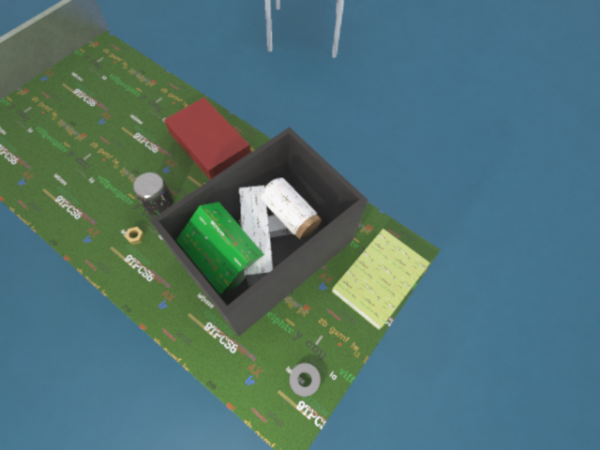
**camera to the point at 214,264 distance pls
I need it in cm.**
83

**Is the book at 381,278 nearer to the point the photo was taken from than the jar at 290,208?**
No

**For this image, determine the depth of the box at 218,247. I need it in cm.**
81

